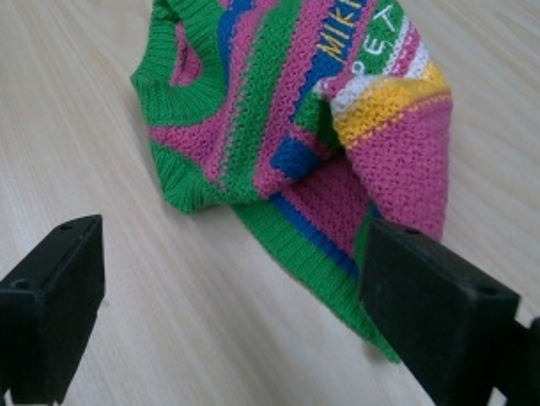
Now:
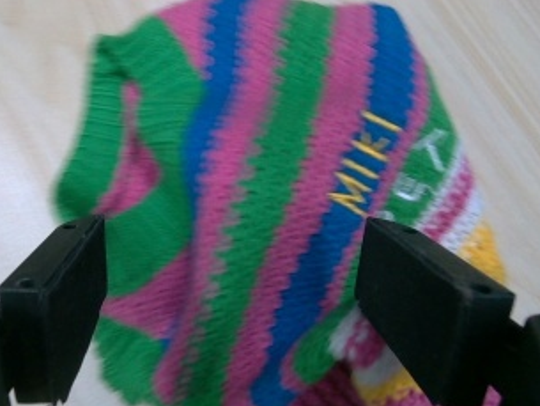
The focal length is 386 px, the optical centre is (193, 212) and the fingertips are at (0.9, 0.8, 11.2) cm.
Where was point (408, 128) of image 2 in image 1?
[366, 5]
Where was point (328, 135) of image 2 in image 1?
[309, 10]
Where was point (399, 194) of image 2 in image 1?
[367, 49]
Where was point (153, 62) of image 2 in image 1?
[194, 3]
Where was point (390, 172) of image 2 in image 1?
[358, 34]
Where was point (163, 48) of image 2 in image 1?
out of view
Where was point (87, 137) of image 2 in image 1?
[151, 56]
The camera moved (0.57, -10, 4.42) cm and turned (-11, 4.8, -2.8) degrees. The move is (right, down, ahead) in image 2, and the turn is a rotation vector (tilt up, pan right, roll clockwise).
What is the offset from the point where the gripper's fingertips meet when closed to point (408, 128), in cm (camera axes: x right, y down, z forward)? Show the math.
Same point in image 1: (366, 5)
Lens distortion: small
Corrected for the turn = (366, 5) rotated by (11, -4.8, 2.8) degrees = (361, -83)
Parallax in y = -83 - 128 = -211 px
Pixels from centre = -83 - 212 = -295 px
Depth = (focal length * move down - pixels from centre * move ahead) / parallax = (386 * (-10) - (-295) * 4.42) / (-211) = (-3860 - (-1303.9)) / (-211) = -2556.1 / (-211) = 12.1 cm
Right of the camera = (x - centre x) * depth / focal length = (408 - 193) * 12.1 / 386 = 6.7 cm
Down from the camera = (y - centre y) * depth / focal length = (128 - 212) * 12.1 / 386 = -2.6 cm
From the fingertips = (right, down, depth) - fingertips = (6.7, -2.6, 12.1) - (0.9, 0.8, 11.2) = (5.8, -3.4, 0.9) cm
Would the fingertips close on that exact spot? no
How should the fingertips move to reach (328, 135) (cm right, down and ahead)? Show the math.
Same point in image 1: (309, 10)
Lens distortion: small
Corrected for the turn = (309, 10) rotated by (11, -4.8, 2.8) degrees = (300, -83)
Parallax in y = -83 - 135 = -218 px
Pixels from centre = -83 - 212 = -295 px
Depth = (focal length * move down - pixels from centre * move ahead) / parallax = (386 * (-10) - (-295) * 4.42) / (-218) = (-3860 - (-1303.9)) / (-218) = -2556.1 / (-218) = 11.7 cm
Right of the camera = (x - centre x) * depth / focal length = (328 - 193) * 11.7 / 386 = 4.1 cm
Down from the camera = (y - centre y) * depth / focal length = (135 - 212) * 11.7 / 386 = -2.3 cm
From the fingertips = (right, down, depth) - fingertips = (4.1, -2.3, 11.7) - (0.9, 0.8, 11.2) = (3.2, -3.1, 0.5) cm
Would the fingertips close on that exact spot? no
